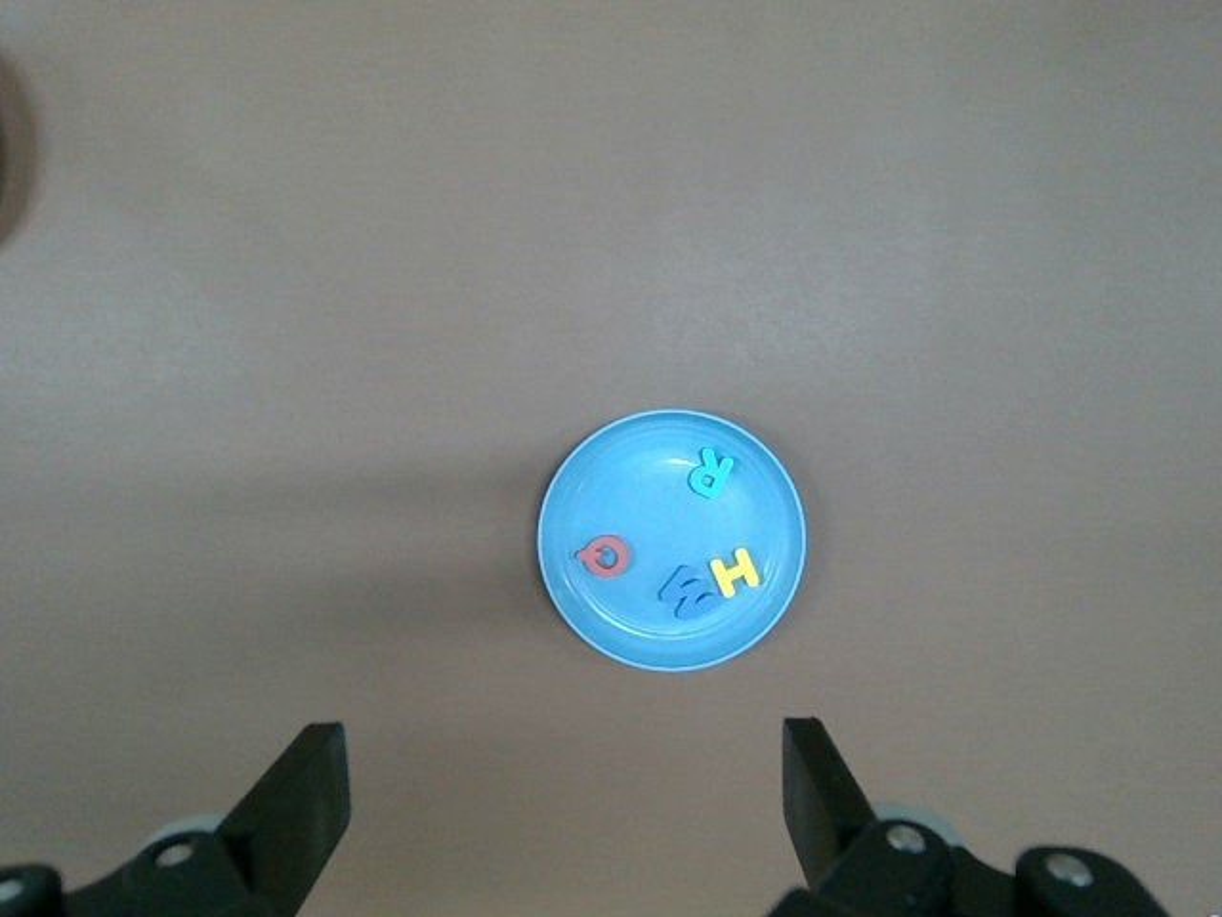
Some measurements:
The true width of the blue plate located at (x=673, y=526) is 0.196 m.
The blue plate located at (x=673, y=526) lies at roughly 0.564 m from the camera.
